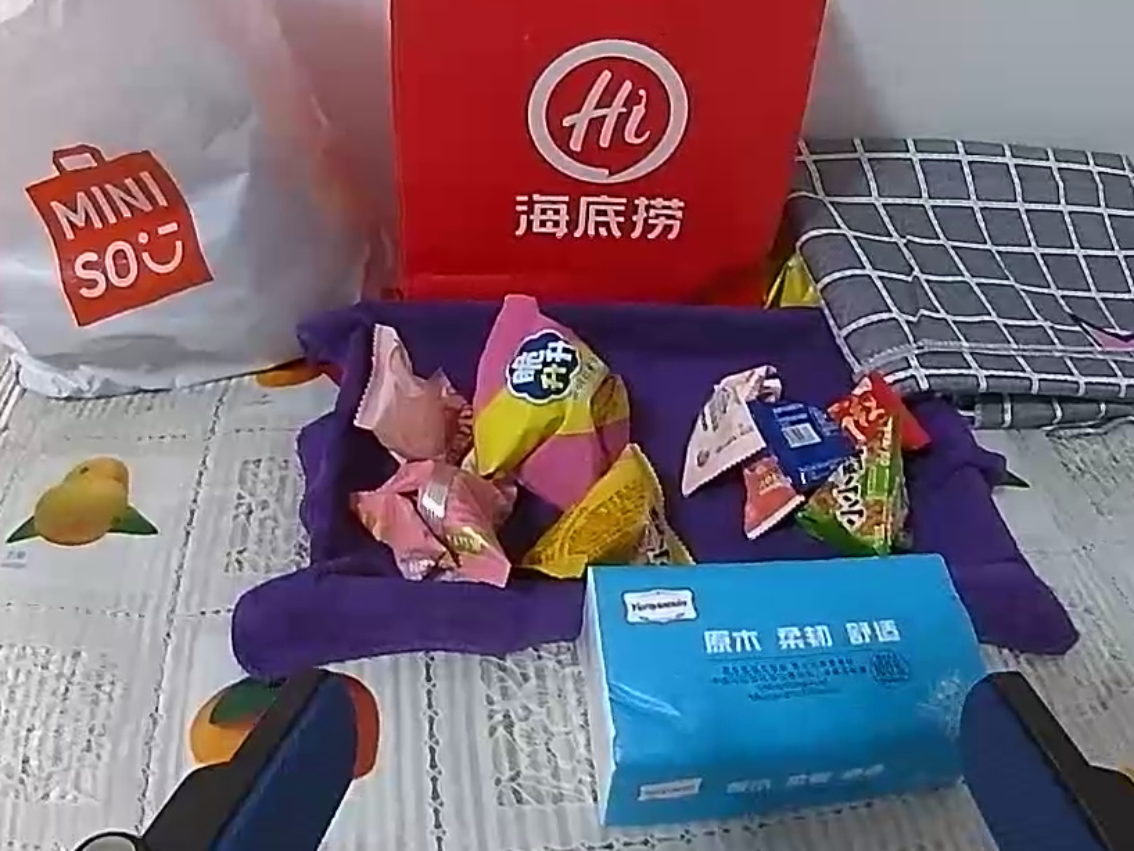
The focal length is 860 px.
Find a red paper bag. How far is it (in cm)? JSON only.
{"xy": [600, 53], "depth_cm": 40.1}
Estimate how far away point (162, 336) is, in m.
0.413
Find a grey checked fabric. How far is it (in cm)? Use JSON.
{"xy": [1001, 279], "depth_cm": 55.5}
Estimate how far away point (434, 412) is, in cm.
39.0
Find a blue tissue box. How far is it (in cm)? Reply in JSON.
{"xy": [746, 685], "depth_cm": 29.7}
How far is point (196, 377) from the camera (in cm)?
45.6
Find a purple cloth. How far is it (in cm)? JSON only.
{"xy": [345, 603], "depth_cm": 32.9}
